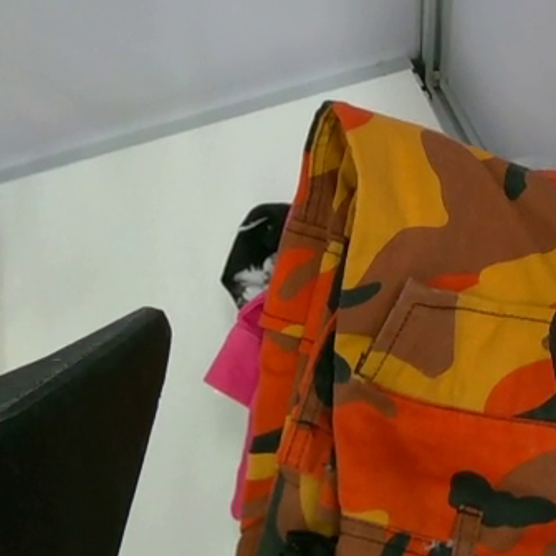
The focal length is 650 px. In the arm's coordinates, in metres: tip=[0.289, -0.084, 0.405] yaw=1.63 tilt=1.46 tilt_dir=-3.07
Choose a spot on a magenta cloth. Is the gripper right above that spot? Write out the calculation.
Magenta cloth: pixel (232, 374)
Where the gripper would land: (386, 492)
Error right in the image ≈ -0.092 m
Error up in the image ≈ 0.076 m
Image right, in the arm's axes = (cos(yaw), sin(yaw)) = (cos(1.63), sin(1.63)) = (-0.059, 0.998)
Image up, in the arm's axes = (-sin(yaw), cos(yaw)) = (-0.998, -0.059)
Move = error right × image right + error up × image up = -0.092 × (-0.059, 0.998) + 0.076 × (-0.998, -0.059) = (-0.070, -0.096) m
Goal = tip + move = (0.289, -0.084) + (-0.070, -0.096) = (0.219, -0.180) m
Length of the move = √((-0.070)² + (-0.096)²) = 0.119 m
Lined up (within 0.02 m)? 0.119 ≥ 0.02, so no
